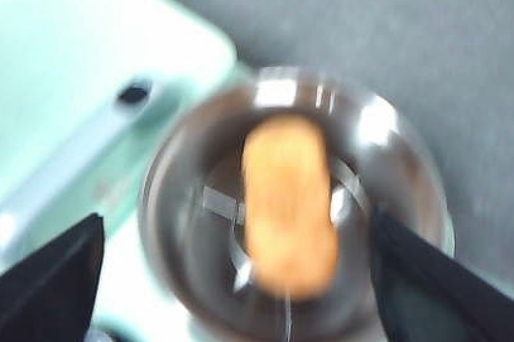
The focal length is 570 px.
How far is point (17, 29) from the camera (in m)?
0.39
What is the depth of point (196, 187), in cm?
32.8
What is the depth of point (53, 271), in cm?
9.5
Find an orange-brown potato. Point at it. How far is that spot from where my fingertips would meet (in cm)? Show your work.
Where the fingertips would meet: pixel (239, 230), depth ≈ 12.3 cm
Orange-brown potato: pixel (291, 235), depth ≈ 28.3 cm
Forward = object depth − fingertip depth = 28.3 − 12.3 = 16.0 cm
Right of the fingertips ≈ 2.7 cm
Down from the fingertips ≈ 4.1 cm
Distance = √(forward² + right² + down²) = √(16.0² + 2.7² + 4.1²) = 16.7 cm
